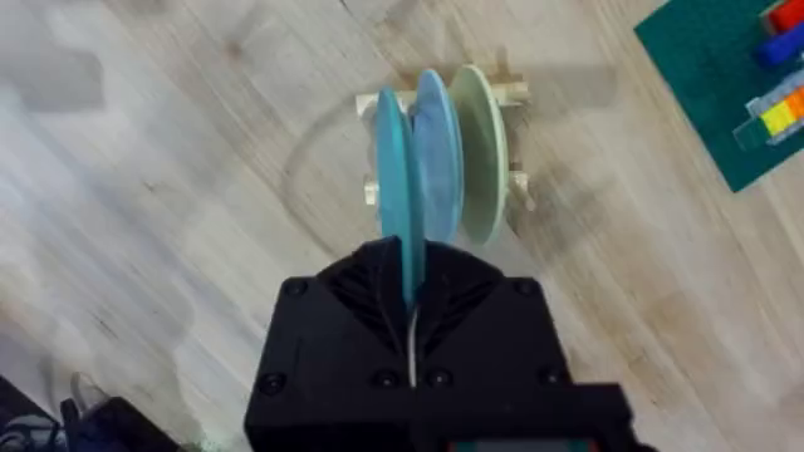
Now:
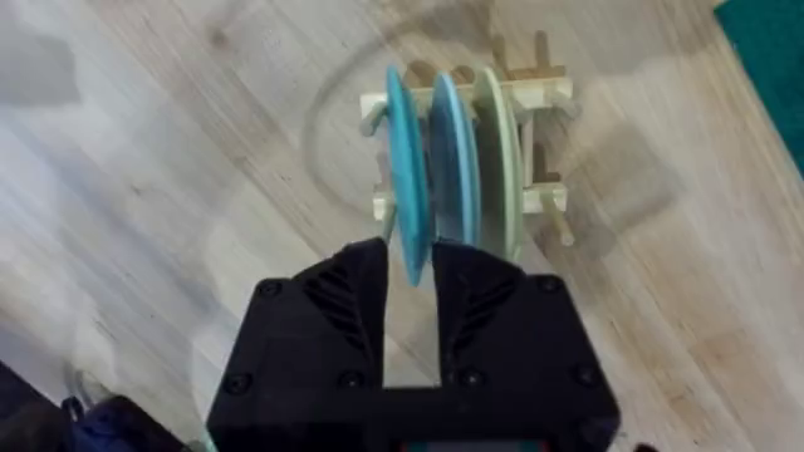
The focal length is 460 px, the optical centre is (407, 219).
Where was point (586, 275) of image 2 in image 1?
[551, 251]
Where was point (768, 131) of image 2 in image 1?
[683, 122]
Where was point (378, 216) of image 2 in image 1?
[369, 201]
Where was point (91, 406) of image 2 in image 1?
[85, 410]
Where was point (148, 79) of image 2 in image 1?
[170, 86]
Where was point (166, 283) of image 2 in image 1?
[173, 277]
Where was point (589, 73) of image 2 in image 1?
[543, 77]
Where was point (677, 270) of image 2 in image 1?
[625, 242]
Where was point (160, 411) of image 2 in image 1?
[156, 412]
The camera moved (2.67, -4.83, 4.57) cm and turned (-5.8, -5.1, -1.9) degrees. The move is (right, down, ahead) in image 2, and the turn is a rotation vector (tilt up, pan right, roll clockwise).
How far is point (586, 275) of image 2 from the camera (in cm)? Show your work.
In image 1: (551, 251)
Lens distortion: small
With the camera's turn undone = (551, 251) rotated by (5.8, 5.1, 1.9) degrees = (597, 210)
Parallax in y = 210 − 275 = -65 px
Pixels from centre = 210 − 219 = -9 px
Depth = (focal length × move down − pixels from centre × move ahead) ÷ parallax = (460 × (-4.83) − (-9) × 4.57) ÷ (-65) = (-2221.8 − (-41.13)) ÷ (-65) = -2180.67 ÷ (-65) = 33.5 cm
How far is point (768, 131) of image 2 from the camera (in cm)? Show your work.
In image 1: (683, 122)
Lens distortion: small
With the camera's turn undone = (683, 122) rotated by (5.8, 5.1, 1.9) degrees = (755, 75)
Parallax in y = 75 − 131 = -56 px
Pixels from centre = 75 − 219 = -144 px
Depth = (focal length × move down − pixels from centre × move ahead) ÷ parallax = (460 × (-4.83) − (-144) × 4.57) ÷ (-56) = (-2221.8 − (-658.08)) ÷ (-56) = -1563.72 ÷ (-56) = 27.9 cm
